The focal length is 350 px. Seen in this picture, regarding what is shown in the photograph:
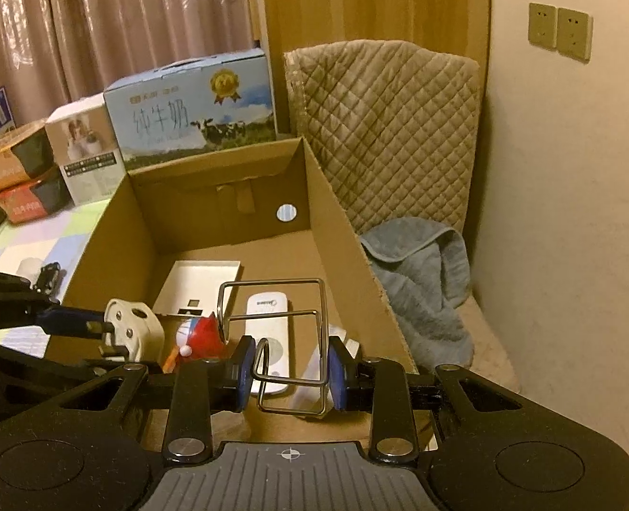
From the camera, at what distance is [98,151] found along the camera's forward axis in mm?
523

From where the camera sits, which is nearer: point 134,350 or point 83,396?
point 83,396

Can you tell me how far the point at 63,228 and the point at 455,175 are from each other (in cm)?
81.6

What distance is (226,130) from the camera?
0.56m

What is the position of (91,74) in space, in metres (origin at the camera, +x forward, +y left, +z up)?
(1.188, 0.955, 0.801)

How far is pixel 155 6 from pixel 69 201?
1.06 meters

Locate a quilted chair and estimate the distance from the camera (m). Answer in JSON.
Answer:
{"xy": [385, 130], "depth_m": 0.694}

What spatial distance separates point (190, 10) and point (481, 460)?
5.100 feet

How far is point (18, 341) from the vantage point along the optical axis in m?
0.33

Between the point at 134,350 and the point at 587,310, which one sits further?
the point at 587,310

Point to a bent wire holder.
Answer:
[285,310]

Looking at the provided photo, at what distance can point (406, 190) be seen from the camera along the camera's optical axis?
0.77m

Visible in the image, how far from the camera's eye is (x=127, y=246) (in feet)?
1.12

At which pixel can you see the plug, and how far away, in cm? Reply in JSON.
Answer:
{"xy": [131, 325], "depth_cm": 17.9}

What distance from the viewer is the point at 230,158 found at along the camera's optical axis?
1.244 ft

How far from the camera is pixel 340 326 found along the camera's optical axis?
1.126 ft

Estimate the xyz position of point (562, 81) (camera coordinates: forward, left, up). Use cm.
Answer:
(47.6, -46.0, 31.5)

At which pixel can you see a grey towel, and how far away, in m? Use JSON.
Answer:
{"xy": [424, 273], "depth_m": 0.725}

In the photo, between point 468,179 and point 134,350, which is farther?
point 468,179

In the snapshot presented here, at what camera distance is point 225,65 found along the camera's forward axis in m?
0.49

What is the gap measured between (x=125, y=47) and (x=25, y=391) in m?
1.63
